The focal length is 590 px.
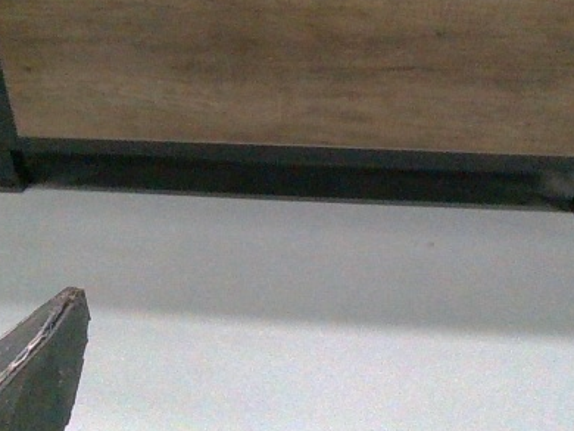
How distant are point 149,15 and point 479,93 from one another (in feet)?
1.71

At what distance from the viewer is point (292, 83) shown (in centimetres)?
91.9

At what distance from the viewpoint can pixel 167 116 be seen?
0.98 m

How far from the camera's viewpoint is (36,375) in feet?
0.27

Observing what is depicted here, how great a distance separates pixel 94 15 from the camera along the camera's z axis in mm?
881

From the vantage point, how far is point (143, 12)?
87.2cm

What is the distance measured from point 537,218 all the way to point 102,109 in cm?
76.3

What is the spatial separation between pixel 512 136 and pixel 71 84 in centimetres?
72.8

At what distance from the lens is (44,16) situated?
35.05 inches

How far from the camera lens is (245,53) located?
896 mm

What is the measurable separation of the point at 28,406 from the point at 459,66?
88.7cm

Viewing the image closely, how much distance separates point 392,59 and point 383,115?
0.10 meters

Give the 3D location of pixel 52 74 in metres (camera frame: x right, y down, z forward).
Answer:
(-0.386, -0.233, 0.948)

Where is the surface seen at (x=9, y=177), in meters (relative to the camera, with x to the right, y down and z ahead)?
(-0.519, -0.072, 1.091)

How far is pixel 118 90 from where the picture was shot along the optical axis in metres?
0.95

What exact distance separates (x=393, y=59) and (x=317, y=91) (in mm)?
129

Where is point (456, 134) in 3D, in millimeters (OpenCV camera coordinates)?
(276, -132, 946)

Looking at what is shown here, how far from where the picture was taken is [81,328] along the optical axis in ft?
0.33
